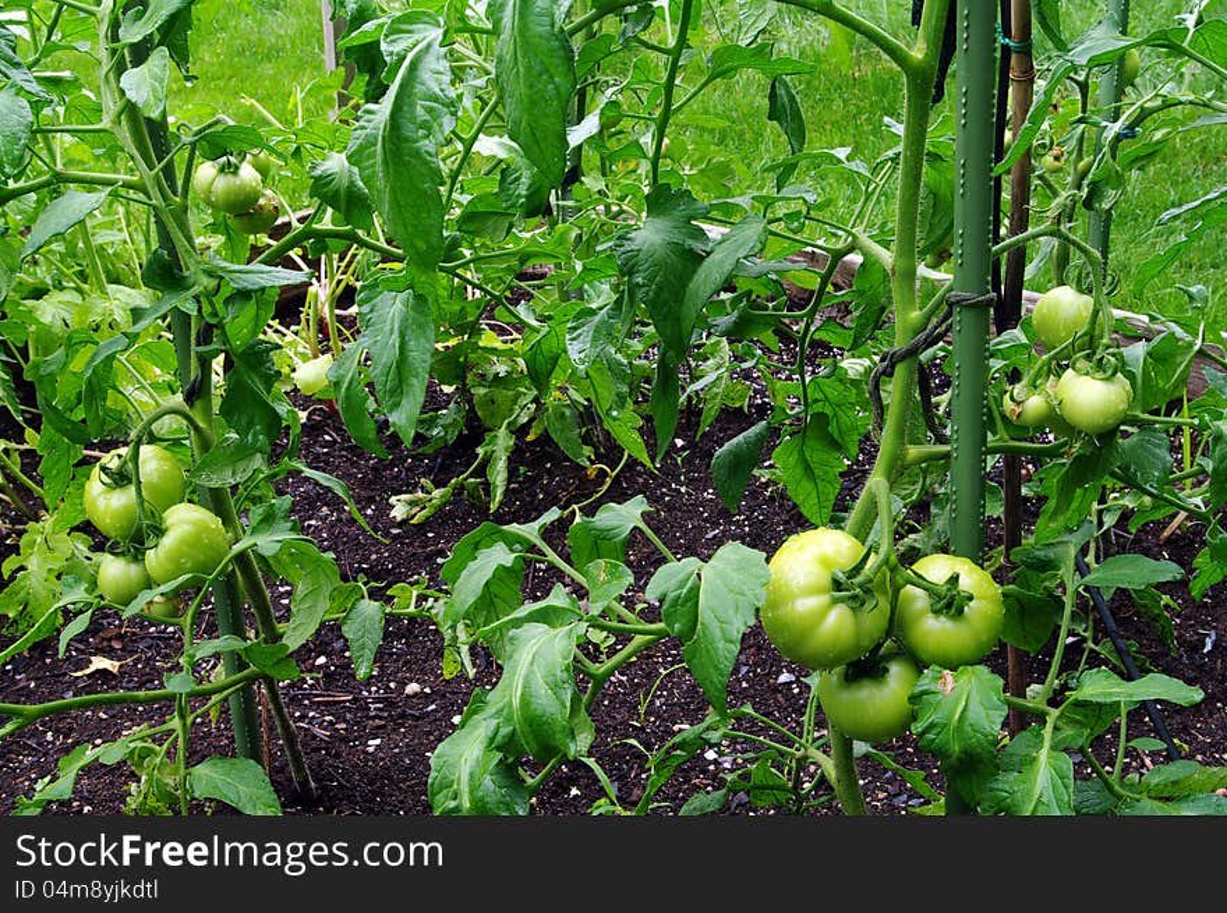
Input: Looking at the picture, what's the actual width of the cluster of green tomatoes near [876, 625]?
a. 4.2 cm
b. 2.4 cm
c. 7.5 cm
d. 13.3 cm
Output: d.
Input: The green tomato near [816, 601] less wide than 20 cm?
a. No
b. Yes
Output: b.
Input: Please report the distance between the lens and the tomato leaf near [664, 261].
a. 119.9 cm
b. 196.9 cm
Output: a.
